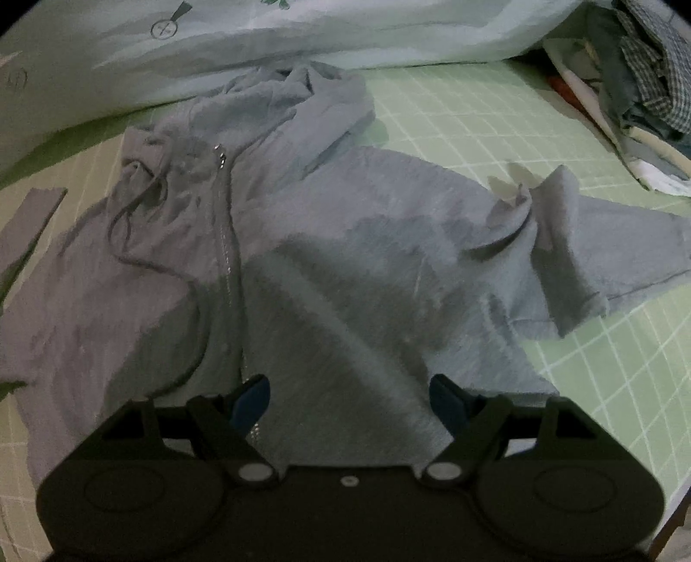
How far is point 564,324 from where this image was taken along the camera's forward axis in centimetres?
18.2

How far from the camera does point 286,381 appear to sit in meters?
0.160

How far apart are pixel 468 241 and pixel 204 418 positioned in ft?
0.625

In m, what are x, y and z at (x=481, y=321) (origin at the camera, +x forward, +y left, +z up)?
(0.165, -0.070, -0.011)

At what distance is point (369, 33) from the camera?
280mm

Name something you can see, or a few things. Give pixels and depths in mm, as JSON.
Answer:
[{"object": "hoodie", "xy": [345, 241], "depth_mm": 200}]

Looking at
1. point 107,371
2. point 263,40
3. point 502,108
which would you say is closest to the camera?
point 107,371

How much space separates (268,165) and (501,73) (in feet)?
1.468

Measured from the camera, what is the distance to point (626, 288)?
0.683 ft

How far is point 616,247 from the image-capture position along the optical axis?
0.750ft

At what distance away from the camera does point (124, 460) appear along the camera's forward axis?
0.159 feet

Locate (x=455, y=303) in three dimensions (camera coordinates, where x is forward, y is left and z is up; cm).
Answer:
(17.5, -5.8, -0.1)

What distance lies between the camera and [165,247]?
0.192m

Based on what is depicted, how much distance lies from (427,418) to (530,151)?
29.7cm

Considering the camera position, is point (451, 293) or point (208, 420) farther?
point (451, 293)

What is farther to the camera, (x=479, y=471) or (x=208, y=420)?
(x=208, y=420)

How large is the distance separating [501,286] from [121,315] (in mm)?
242

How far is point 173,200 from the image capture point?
8.17 inches
